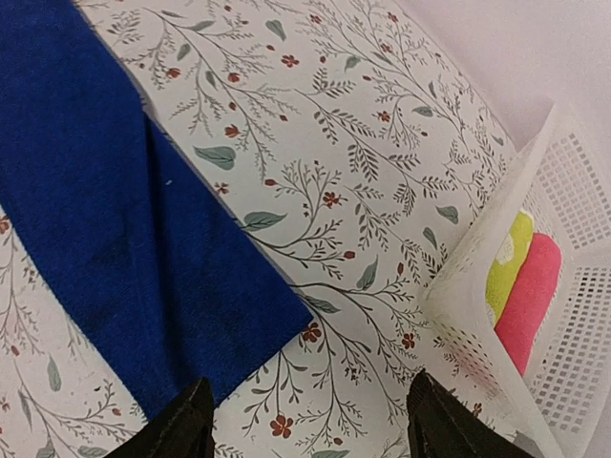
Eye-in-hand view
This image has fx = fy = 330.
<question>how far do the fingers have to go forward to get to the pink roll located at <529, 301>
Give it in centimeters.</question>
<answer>12.1 cm.</answer>
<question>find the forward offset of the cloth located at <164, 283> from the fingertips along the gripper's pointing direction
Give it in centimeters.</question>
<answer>10.4 cm.</answer>
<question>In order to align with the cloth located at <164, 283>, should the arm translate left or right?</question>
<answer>Left.</answer>
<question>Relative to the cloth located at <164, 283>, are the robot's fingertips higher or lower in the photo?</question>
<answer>Lower.</answer>
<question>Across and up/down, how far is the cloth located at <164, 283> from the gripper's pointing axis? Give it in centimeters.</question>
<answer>Left by 9.6 cm, then down by 3.3 cm.</answer>
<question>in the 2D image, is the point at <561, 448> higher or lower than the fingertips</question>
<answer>Lower.</answer>
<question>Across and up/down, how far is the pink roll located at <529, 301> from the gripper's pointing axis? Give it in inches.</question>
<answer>Right by 7.6 in, then down by 2.8 in.</answer>
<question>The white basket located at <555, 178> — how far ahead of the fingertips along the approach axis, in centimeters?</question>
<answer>28.1 cm.</answer>
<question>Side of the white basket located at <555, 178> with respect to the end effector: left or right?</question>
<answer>Right.</answer>
